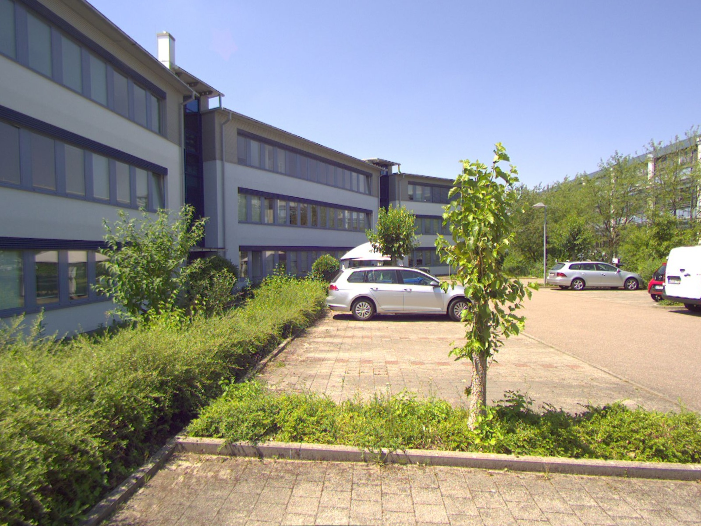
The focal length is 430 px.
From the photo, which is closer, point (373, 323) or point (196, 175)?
point (373, 323)

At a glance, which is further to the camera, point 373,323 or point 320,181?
point 320,181

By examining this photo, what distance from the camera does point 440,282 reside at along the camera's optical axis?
350 cm

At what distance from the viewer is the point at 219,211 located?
76.0 ft

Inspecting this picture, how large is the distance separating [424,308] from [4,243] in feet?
36.8

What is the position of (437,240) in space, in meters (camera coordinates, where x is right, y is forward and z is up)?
(0.78, 3.92, 0.19)

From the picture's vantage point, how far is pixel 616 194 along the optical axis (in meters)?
31.4

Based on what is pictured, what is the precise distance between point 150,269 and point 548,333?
811 centimetres

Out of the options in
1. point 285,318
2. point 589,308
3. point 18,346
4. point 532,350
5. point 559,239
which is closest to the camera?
point 532,350

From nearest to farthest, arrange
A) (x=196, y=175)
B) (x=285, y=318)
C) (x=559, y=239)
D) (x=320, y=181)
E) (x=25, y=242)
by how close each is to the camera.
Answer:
1. (x=285, y=318)
2. (x=25, y=242)
3. (x=196, y=175)
4. (x=559, y=239)
5. (x=320, y=181)

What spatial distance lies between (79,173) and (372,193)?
28.3 meters

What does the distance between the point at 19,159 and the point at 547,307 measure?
15.9 m

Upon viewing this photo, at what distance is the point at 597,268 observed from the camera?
898 inches

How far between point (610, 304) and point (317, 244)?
20.8 meters

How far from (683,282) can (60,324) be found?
18.1 meters

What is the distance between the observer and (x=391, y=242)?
47.2 feet

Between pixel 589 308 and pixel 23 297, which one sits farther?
pixel 589 308

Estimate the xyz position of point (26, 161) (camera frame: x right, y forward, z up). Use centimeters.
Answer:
(-904, 1168, 270)

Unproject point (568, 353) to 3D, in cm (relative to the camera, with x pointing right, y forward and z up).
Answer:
(362, 732, -144)

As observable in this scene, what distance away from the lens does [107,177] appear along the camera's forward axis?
15.1m

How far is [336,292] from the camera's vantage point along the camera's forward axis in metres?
11.9

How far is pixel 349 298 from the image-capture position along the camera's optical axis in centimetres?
1210

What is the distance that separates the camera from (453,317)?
3.63 metres
